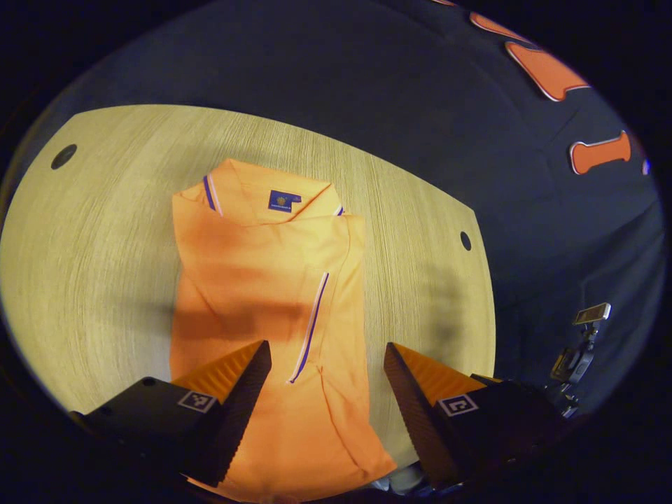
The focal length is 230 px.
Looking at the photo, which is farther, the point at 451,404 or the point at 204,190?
the point at 204,190

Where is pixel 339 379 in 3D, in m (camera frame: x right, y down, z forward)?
(0.004, 0.164, 0.217)

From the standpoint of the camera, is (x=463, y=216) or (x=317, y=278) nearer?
(x=317, y=278)

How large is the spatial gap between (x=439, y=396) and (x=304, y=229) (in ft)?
0.754

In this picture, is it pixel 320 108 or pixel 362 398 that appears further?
pixel 320 108

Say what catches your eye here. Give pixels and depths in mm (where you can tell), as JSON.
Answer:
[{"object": "wooden table", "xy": [93, 267]}, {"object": "orange polo shirt", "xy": [264, 279], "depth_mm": 217}]

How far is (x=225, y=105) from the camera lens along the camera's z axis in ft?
0.851

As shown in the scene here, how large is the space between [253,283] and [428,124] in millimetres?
380

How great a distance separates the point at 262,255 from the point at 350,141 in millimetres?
292

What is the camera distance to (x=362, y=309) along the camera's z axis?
0.270 m

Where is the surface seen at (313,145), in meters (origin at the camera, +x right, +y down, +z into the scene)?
(-0.036, -0.203, 0.335)

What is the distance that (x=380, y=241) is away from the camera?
1.074ft

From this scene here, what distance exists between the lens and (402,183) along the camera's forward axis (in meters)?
0.418

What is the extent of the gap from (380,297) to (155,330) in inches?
10.68

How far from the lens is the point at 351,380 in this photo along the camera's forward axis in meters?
0.223

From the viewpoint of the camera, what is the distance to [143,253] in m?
0.165

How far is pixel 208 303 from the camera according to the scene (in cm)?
18.4

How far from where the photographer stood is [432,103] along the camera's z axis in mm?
251
